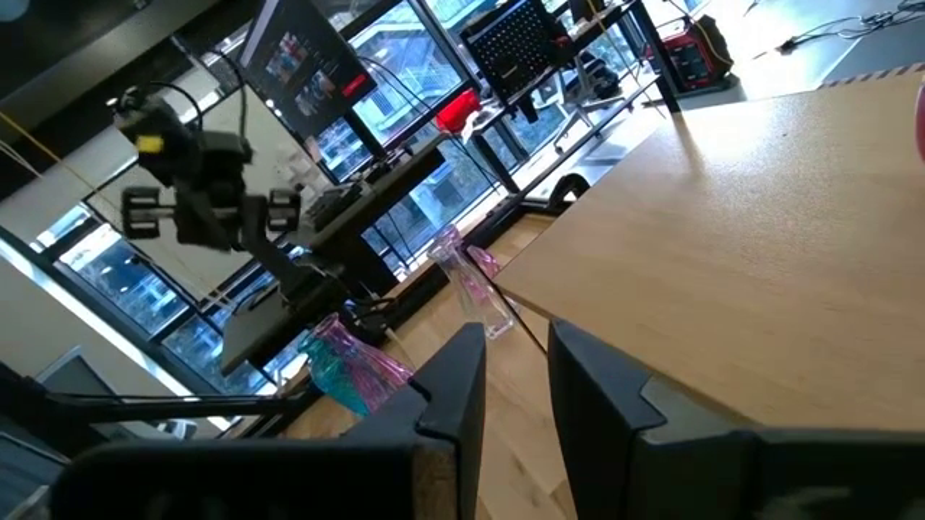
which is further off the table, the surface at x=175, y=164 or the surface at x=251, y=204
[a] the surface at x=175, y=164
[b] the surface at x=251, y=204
a
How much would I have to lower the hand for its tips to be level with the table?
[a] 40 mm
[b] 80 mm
b
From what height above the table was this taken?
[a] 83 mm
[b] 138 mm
b
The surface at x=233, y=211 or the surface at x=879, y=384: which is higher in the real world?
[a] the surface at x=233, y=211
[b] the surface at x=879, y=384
a
